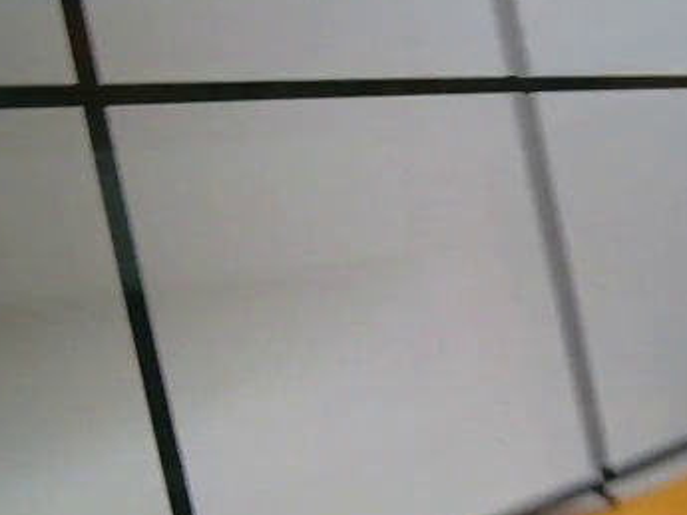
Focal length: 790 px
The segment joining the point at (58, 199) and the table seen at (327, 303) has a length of 0.05 m.
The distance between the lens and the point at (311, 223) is 0.16 m.
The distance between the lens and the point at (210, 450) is 0.15 m.
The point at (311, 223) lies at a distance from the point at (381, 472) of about 0.05 m.
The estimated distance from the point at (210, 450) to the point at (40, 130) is 0.06 m.
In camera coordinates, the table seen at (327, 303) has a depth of 0.16 m.
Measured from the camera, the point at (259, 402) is 0.15 m away.
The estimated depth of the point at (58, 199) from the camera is 0.14 m.
